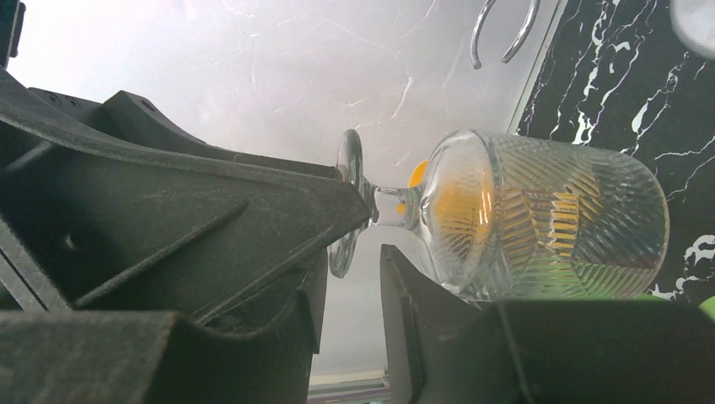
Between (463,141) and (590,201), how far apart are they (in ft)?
0.152

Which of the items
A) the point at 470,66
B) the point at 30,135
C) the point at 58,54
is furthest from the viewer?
the point at 470,66

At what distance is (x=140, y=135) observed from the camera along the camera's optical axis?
0.534 feet

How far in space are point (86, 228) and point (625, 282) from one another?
0.166 metres

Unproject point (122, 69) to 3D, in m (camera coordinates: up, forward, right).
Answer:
(0.149, 0.395, -0.257)

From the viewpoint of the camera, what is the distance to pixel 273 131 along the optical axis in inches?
18.49

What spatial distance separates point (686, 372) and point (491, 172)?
95mm

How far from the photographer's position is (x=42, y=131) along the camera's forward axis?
89mm

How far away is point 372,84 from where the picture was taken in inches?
18.68

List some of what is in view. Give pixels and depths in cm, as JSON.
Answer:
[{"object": "stem", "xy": [395, 207], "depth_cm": 13.3}]

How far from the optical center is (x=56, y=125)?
92 mm

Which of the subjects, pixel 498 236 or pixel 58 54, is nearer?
pixel 498 236

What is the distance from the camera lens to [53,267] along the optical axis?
0.091 meters

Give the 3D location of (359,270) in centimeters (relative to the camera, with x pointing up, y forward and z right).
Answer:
(-11.0, 62.0, 0.2)

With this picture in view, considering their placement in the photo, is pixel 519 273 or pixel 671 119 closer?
pixel 519 273

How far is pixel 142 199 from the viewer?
10.2 cm

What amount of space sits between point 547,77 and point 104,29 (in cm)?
49.8

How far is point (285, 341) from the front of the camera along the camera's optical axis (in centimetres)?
6.6
